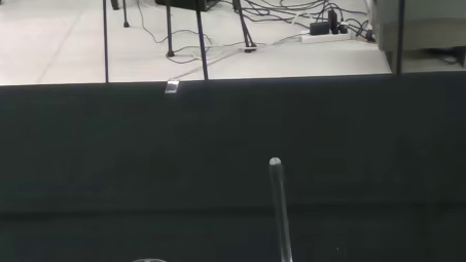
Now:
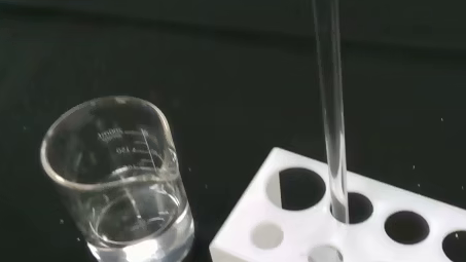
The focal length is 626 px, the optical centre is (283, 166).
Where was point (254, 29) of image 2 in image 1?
[201, 207]
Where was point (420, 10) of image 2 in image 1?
[311, 180]
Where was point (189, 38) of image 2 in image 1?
[156, 219]
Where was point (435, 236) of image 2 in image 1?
out of view
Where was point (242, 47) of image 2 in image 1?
[195, 220]
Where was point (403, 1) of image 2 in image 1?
[299, 176]
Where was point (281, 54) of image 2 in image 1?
[224, 222]
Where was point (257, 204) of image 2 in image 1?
out of view
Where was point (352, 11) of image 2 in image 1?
[266, 186]
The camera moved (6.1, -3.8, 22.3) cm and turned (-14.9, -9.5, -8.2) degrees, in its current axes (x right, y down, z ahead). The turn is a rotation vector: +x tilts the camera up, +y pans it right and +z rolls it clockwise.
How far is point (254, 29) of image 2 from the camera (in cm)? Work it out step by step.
In image 1: (201, 207)
Lens distortion: small
Without the rotation = (201, 207) rotated by (14.9, 9.5, 8.2) degrees = (312, 38)
Disparity in x = 312 - 254 = 58 px
Pixels from centre = 312 - 283 = 29 px
Depth = (focal length * move right - pixels from centre * move ahead) / disparity = (626 * 6.1 - 29 * 22.3) / 58 = (3818.6 - 646.7) / 58 = 3171.9 / 58 = 54.7 cm
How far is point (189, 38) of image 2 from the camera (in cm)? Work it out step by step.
In image 1: (156, 219)
Lens distortion: small
Without the rotation = (156, 219) rotated by (14.9, 9.5, 8.2) degrees = (266, 44)
Disparity in x = 266 - 189 = 77 px
Pixels from centre = 266 - 283 = -17 px
Depth = (focal length * move right - pixels from centre * move ahead) / disparity = (626 * 6.1 - (-17) * 22.3) / 77 = (3818.6 - (-379.1)) / 77 = 4197.7 / 77 = 54.5 cm
